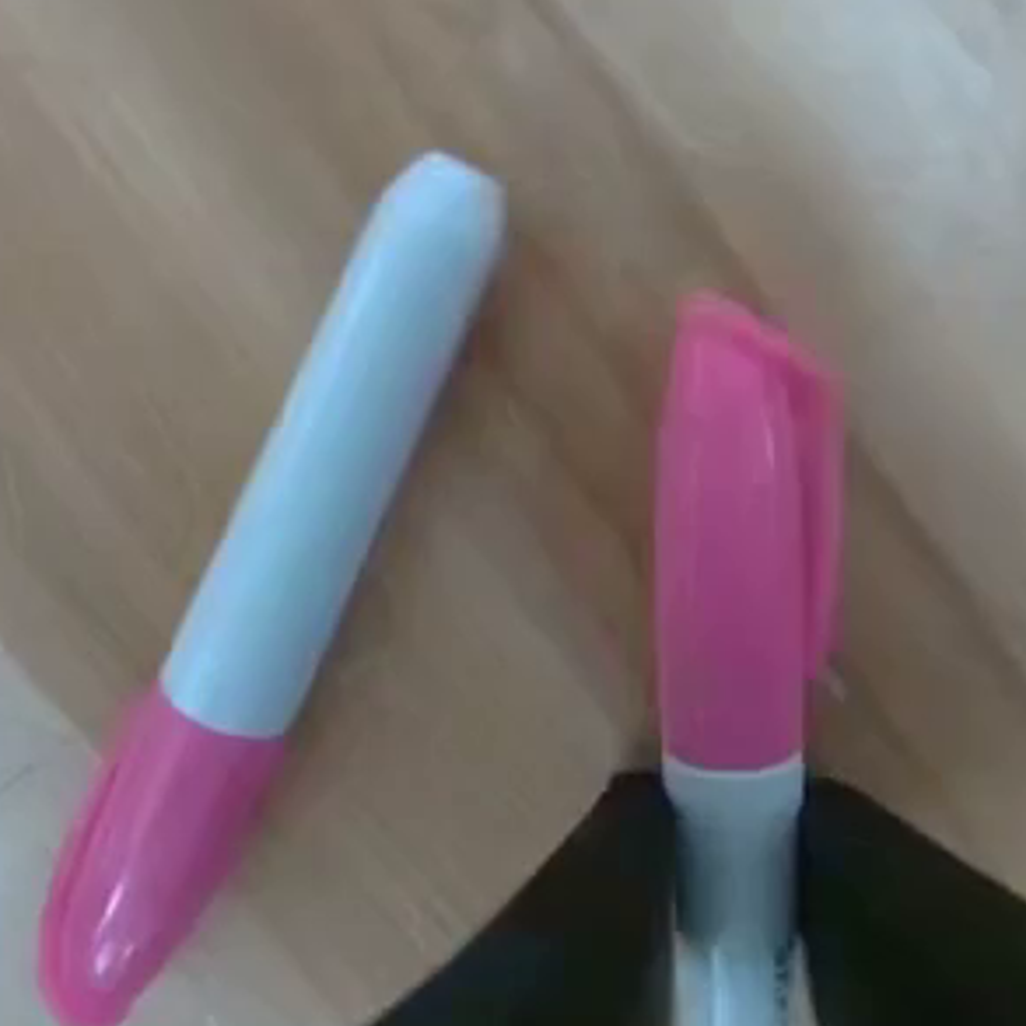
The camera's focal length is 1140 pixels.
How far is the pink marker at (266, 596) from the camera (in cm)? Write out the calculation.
Real span: about 1.1 cm
Opposite edges: (208, 569), (335, 628)
Span in the image = sqrt((335 - 208)^2 + (628 - 569)^2) = 140 px
Depth = focal length * real span / span in the image = 1140 * 1.1 / 140 = 9.0 cm
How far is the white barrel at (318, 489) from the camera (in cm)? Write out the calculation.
Real span: about 4.5 cm
Opposite edges: (214, 725), (463, 165)
Span in the image = sqrt((463 - 214)^2 + (725 - 165)^2) = 613 px
Depth = focal length * real span / span in the image = 1140 * 4.5 / 613 = 8.4 cm
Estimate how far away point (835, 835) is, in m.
0.091
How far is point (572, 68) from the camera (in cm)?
7.9
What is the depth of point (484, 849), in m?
0.097
